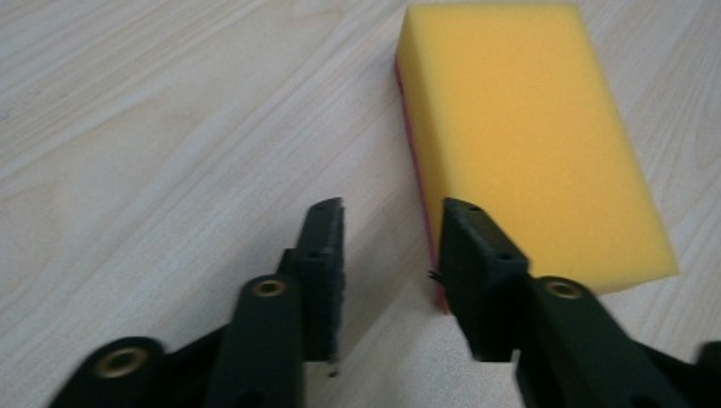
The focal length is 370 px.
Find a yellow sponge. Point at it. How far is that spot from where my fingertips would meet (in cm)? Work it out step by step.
Where the fingertips would meet: at (392, 228), depth ~ 11.4 cm
Yellow sponge: at (521, 145), depth ~ 12.2 cm
Ahead = object depth - fingertip depth = 12.2 - 11.4 = 0.8 cm
Right of the fingertips ~ 4.4 cm
Down from the fingertips ~ -2.7 cm
Total distance = sqrt(ahead**2 + right**2 + down**2) = sqrt(0.8**2 + 4.4**2 + (-2.7)**2) = 5.2 cm
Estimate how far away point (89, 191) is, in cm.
12.8
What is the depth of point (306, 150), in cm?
14.3
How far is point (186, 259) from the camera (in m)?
0.125
